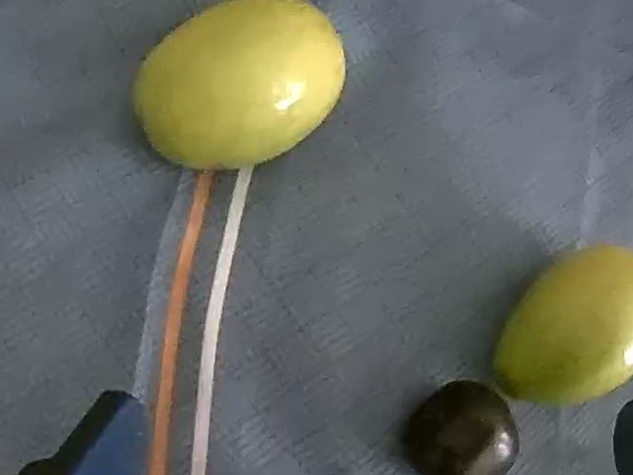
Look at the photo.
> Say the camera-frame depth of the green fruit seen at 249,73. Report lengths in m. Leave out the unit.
0.127
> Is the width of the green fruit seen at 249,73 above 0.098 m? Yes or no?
No.
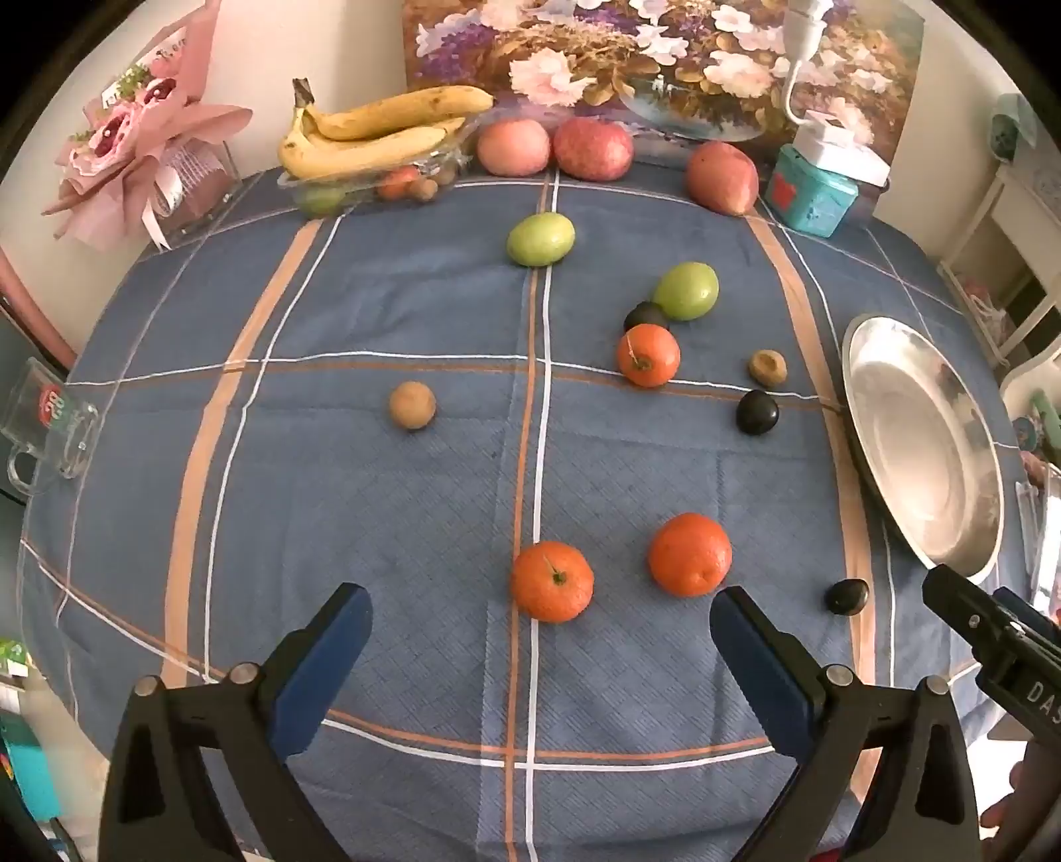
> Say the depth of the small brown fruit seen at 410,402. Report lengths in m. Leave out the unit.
0.210
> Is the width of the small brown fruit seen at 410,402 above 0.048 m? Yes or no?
No.
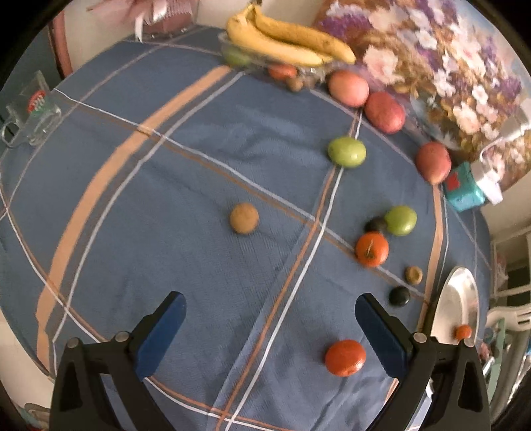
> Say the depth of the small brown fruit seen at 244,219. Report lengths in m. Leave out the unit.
0.172
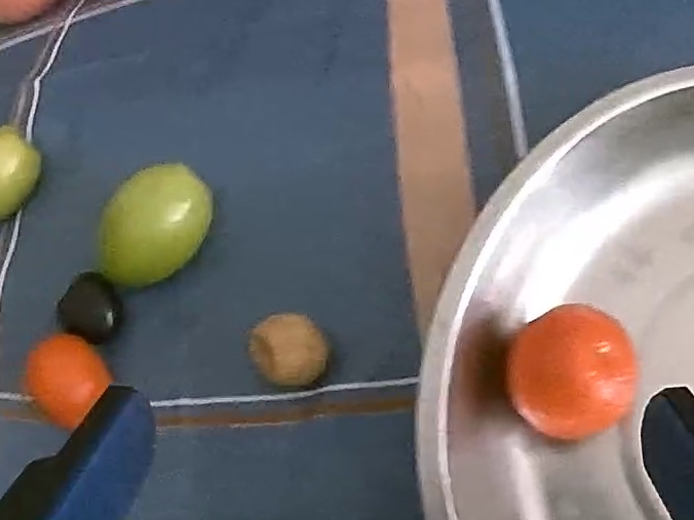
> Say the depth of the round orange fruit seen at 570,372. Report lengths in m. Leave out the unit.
0.168
